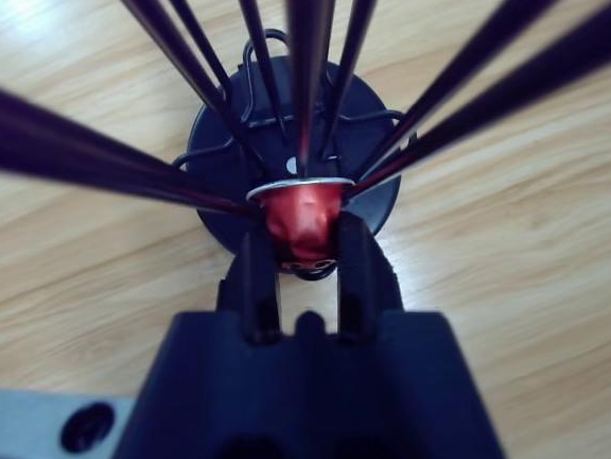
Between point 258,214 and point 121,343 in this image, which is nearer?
point 258,214

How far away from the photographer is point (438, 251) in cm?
17.3

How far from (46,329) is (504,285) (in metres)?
0.255

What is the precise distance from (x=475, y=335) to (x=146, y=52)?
236mm

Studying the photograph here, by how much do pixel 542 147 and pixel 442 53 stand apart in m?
0.075

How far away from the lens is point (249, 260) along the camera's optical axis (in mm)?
88

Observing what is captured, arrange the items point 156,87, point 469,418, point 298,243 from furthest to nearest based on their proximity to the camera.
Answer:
1. point 156,87
2. point 298,243
3. point 469,418

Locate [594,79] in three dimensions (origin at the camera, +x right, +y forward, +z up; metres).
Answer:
(0.162, 0.172, 0.084)

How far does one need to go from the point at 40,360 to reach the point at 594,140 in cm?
33.2

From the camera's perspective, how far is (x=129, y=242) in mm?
171

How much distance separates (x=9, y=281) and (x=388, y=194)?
212 mm

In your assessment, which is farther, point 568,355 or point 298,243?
point 568,355

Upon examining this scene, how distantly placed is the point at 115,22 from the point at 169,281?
0.463 feet

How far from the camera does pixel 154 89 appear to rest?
0.170 meters

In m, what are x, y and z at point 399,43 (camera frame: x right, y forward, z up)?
(0.050, 0.171, 0.100)

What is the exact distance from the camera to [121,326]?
0.172 meters

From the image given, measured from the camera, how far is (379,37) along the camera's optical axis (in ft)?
0.561

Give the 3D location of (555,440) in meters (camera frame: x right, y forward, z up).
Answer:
(0.147, 0.175, -0.124)

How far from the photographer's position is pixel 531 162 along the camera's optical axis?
0.566 feet

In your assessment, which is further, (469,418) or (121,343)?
(121,343)

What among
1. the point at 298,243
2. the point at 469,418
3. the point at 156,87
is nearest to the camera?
the point at 469,418

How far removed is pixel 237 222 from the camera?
0.538 ft

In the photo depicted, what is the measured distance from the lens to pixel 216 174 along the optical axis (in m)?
0.163
